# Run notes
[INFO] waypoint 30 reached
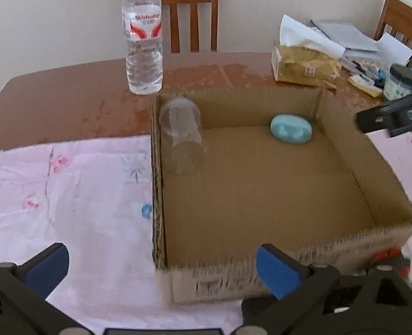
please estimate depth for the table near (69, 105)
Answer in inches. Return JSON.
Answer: {"result_in": 19.0}
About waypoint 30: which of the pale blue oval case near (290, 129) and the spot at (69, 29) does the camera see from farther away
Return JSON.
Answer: {"result": "spot at (69, 29)"}
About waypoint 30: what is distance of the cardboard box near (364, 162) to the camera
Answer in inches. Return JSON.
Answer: {"result_in": 13.1}
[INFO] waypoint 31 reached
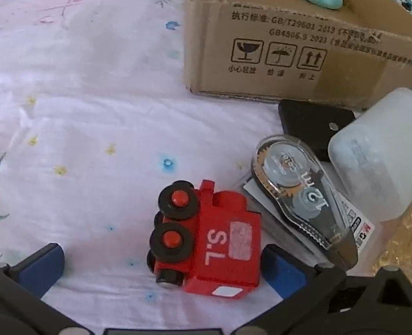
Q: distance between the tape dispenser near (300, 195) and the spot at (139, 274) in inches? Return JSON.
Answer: {"result_in": 3.7}
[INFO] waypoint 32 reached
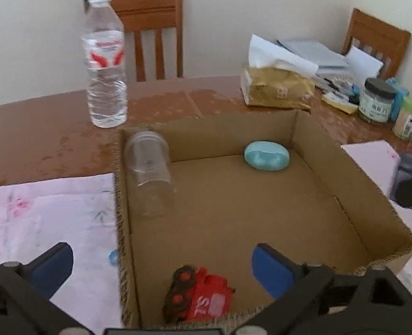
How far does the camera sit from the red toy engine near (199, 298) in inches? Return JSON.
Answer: {"result_in": 8.4}
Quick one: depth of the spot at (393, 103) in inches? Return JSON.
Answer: {"result_in": 20.3}
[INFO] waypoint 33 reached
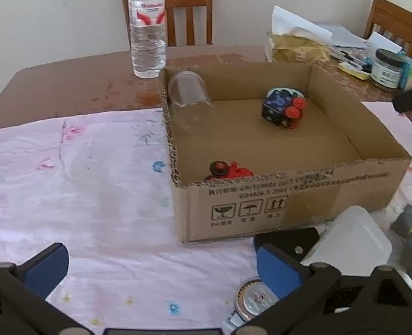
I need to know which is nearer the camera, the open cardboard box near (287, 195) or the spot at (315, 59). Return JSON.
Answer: {"result": "open cardboard box near (287, 195)"}
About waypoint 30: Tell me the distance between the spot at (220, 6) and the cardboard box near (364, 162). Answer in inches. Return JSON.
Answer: {"result_in": 43.4}
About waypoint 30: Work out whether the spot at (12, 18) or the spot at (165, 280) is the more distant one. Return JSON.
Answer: {"result": "spot at (12, 18)"}
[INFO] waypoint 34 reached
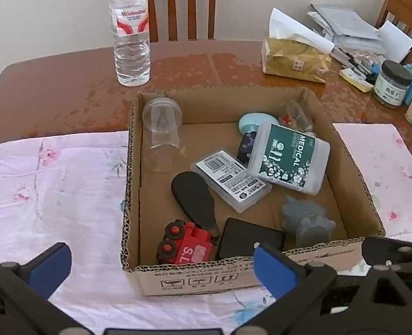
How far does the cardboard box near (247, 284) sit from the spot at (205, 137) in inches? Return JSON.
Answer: {"result_in": 8.5}
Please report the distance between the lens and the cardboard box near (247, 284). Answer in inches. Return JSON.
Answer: {"result_in": 11.2}
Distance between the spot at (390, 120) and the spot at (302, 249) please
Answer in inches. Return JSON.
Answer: {"result_in": 16.7}
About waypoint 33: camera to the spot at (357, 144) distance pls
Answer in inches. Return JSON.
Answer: {"result_in": 14.3}
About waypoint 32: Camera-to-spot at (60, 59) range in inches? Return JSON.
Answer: {"result_in": 43.0}
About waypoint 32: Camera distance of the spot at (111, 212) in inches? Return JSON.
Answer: {"result_in": 12.9}
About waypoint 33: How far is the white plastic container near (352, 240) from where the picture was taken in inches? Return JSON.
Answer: {"result_in": 8.8}
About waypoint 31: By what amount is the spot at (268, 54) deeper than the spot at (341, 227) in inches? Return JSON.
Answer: {"result_in": 1.6}
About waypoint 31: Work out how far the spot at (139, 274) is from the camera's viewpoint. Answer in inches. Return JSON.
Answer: {"result_in": 5.5}
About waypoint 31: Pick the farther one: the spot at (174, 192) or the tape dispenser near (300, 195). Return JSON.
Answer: {"result": "tape dispenser near (300, 195)"}
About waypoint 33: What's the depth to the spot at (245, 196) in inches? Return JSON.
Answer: {"result_in": 9.5}
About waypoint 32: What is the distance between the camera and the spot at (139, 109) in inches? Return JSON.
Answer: {"result_in": 20.5}
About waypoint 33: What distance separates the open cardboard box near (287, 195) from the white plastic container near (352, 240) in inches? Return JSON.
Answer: {"result_in": 2.7}
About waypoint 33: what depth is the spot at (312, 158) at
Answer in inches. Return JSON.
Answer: {"result_in": 14.0}
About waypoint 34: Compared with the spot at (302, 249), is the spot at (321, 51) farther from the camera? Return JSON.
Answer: {"result": true}
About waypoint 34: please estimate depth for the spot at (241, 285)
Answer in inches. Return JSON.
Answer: {"result_in": 11.2}
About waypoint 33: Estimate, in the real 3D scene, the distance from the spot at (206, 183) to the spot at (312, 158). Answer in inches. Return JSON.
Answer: {"result_in": 7.4}
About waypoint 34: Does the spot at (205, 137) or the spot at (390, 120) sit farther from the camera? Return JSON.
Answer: {"result": "spot at (390, 120)"}
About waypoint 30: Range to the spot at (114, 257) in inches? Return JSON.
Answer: {"result_in": 11.1}
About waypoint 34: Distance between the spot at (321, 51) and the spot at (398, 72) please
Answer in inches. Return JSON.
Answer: {"result_in": 6.8}
